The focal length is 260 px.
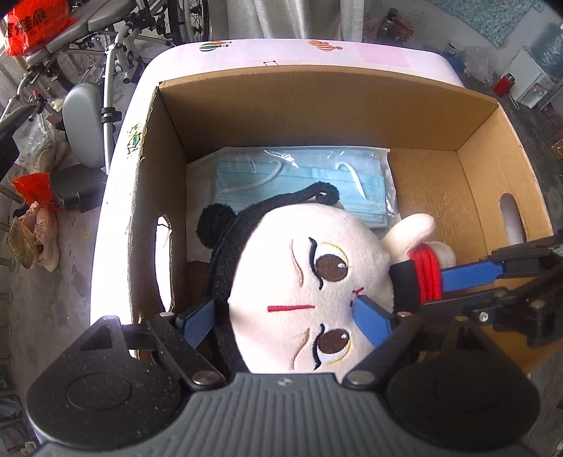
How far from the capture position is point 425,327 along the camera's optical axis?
84 millimetres

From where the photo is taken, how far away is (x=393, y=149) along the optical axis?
0.988 ft

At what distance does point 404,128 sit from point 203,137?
0.225m

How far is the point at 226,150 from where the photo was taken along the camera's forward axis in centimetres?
27.4

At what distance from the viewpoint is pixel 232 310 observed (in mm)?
142

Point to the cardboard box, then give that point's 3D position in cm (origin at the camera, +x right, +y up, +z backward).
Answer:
[474,148], at (25.5, 12.0, -26.3)

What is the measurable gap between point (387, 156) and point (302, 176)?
0.374 feet

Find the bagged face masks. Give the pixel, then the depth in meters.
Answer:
(298, 175), 0.265 meters

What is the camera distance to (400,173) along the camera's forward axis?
11.55 inches

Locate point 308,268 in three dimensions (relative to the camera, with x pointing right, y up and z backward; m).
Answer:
(0.015, -0.017, -0.148)

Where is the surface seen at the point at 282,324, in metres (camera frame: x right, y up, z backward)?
(0.000, -0.047, -0.139)

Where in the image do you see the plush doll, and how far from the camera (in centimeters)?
(302,274), 14.6 centimeters

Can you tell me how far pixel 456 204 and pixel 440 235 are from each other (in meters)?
0.056

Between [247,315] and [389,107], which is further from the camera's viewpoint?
[389,107]

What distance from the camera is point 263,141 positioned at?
0.893 ft

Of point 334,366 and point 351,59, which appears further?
point 351,59

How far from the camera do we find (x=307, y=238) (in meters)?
0.154

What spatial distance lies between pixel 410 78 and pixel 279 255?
0.209 metres

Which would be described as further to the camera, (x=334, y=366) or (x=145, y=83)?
(x=145, y=83)

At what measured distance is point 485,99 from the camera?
7.74 inches
